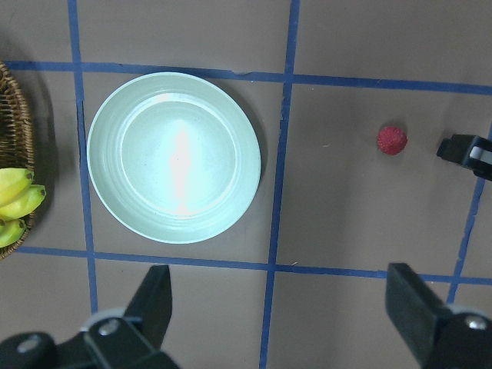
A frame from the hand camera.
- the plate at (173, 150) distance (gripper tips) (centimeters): 29
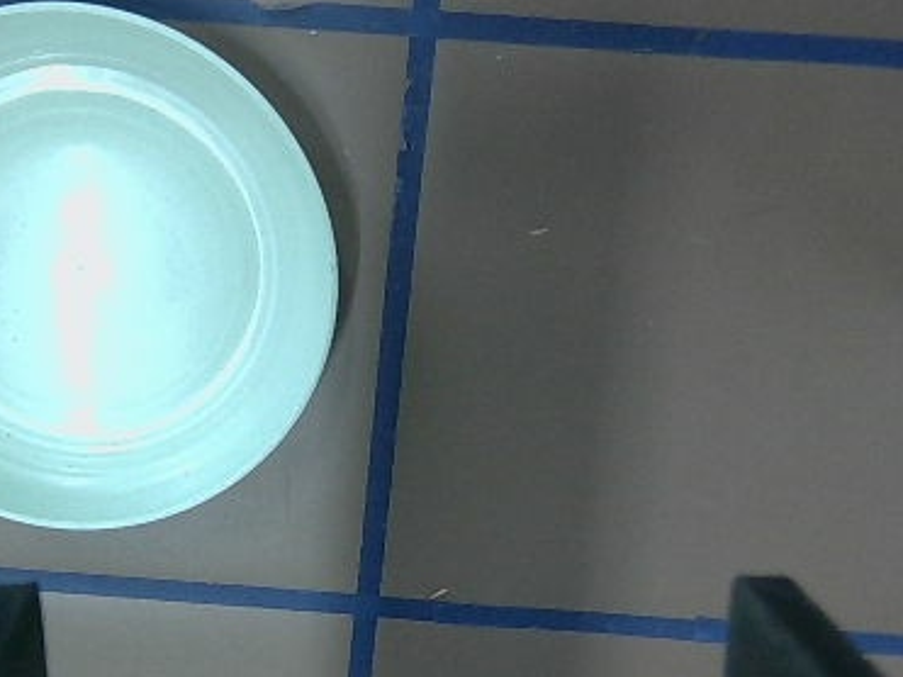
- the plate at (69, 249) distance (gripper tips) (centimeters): 29
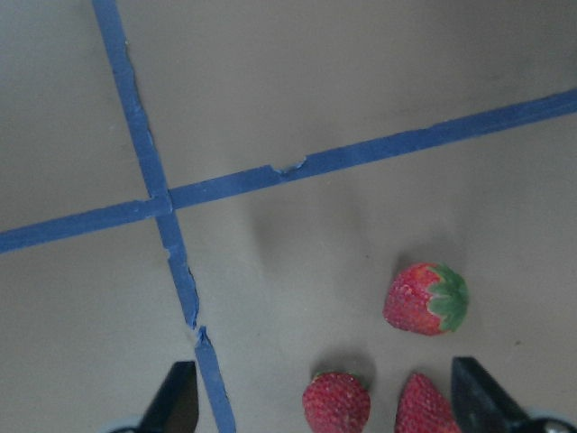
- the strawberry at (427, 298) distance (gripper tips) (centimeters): 5
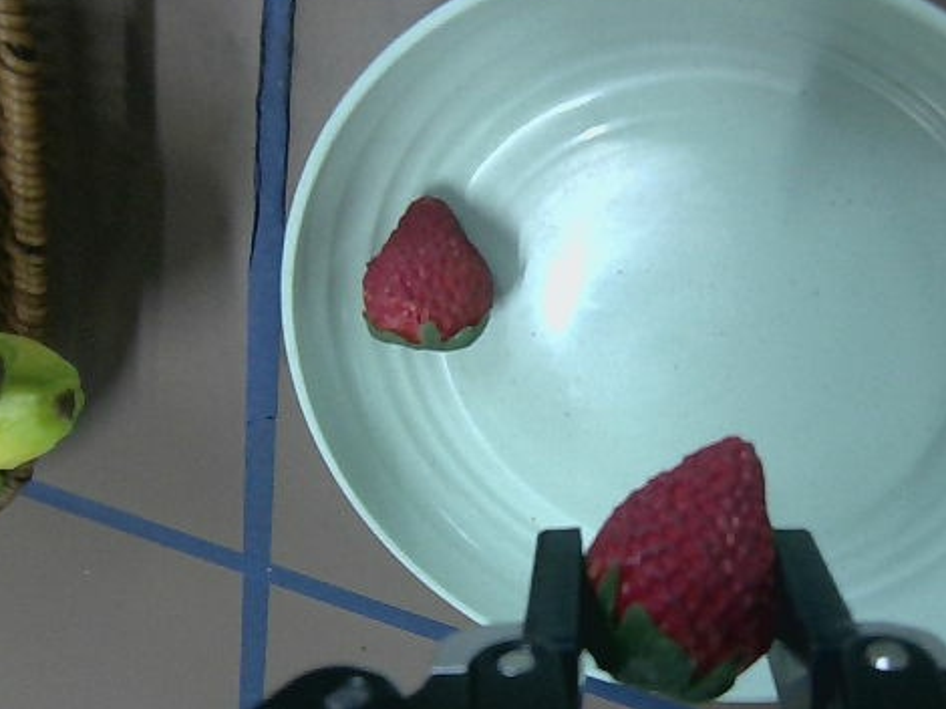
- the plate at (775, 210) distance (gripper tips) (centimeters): 9
